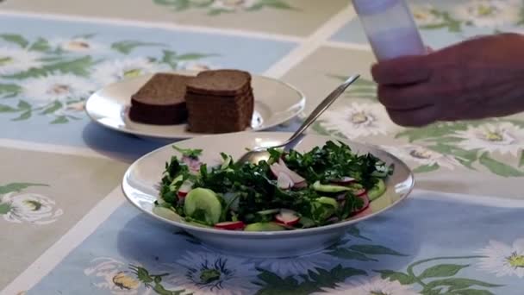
The longest visible dimension of the white plate @ column 257, row 241 is 21.5cm.
Looking through the camera, the white plate @ column 257, row 241 is about 105.5cm away.
